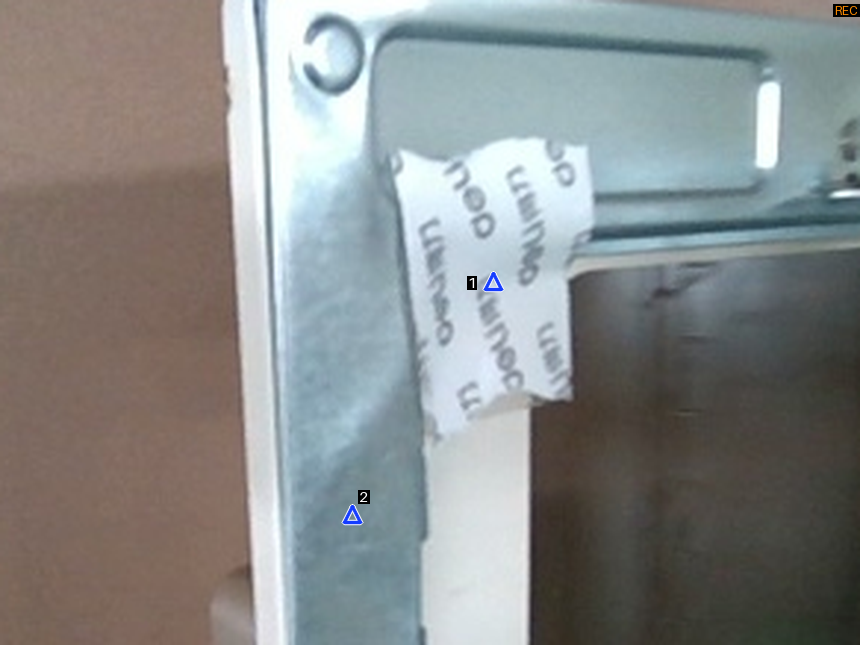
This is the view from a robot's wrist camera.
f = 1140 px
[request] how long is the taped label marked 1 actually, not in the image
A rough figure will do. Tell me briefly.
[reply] Looks like 0.03 metres.
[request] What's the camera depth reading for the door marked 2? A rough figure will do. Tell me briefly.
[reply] Somewhere near 0.13 metres.
